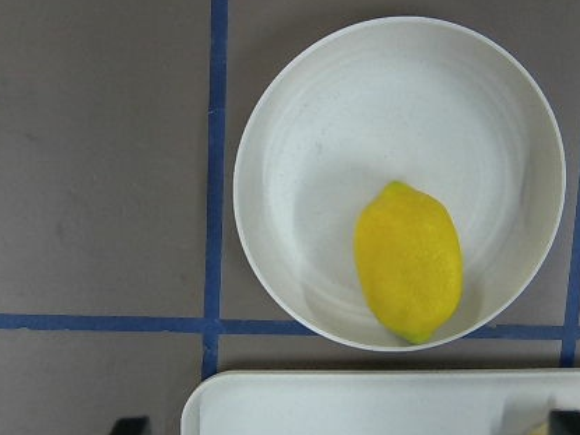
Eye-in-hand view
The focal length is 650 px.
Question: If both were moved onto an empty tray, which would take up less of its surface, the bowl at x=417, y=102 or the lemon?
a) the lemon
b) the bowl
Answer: a

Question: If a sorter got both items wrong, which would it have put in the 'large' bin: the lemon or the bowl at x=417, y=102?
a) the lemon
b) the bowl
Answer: a

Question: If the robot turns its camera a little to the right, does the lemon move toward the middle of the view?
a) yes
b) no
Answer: a

